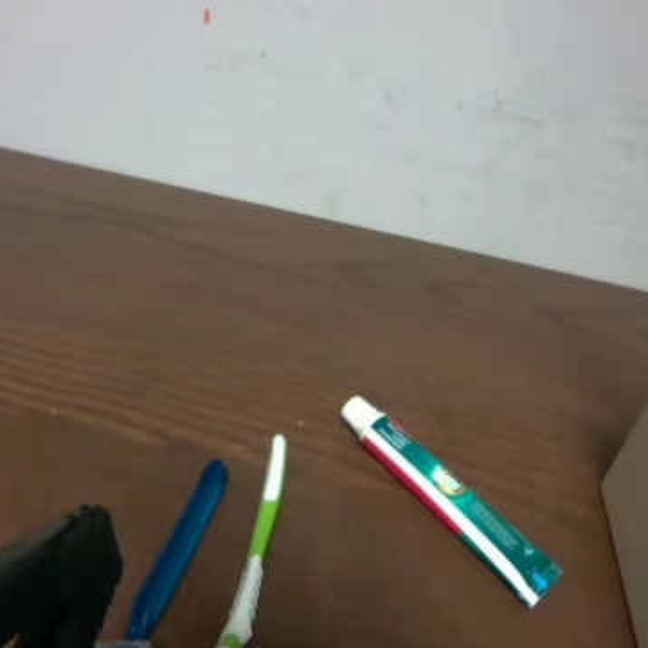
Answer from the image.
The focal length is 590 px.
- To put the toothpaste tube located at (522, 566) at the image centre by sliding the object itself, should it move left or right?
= left
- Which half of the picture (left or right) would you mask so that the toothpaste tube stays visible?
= left
